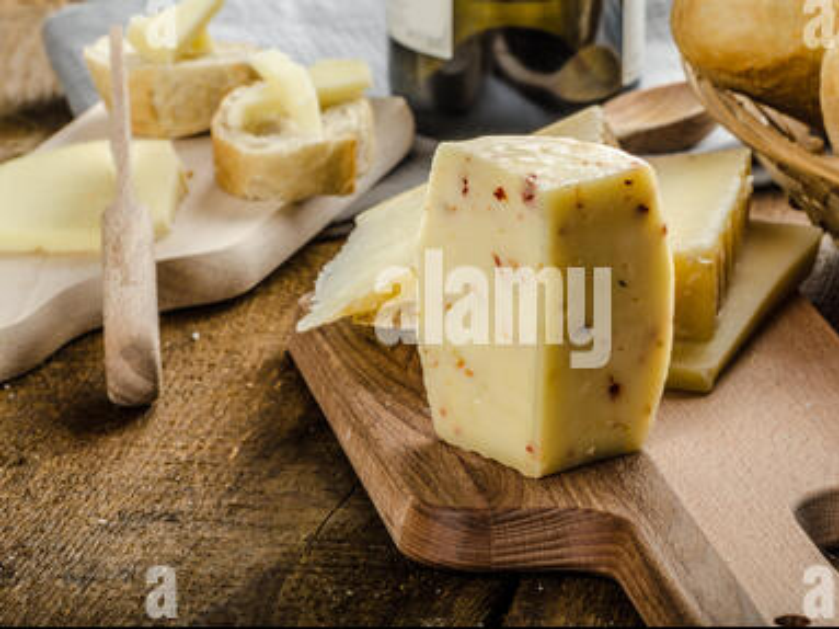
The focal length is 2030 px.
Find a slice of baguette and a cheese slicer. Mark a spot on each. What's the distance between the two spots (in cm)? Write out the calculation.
Slice of baguette: pixel (174, 86), depth ≈ 68.1 cm
Cheese slicer: pixel (130, 264), depth ≈ 56.6 cm
Offset in the image plane ≈ 6.4 cm
Depth offset = 68.1 - 56.6 = 11.5 cm
Total distance = √(offset in the image plane² + depth offset²) = √(6.4² + 11.5²) = 13.2 cm
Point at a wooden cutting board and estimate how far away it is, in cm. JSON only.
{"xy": [671, 496], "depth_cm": 48.1}
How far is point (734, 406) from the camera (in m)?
0.526
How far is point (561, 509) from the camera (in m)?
0.479
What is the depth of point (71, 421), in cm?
54.2
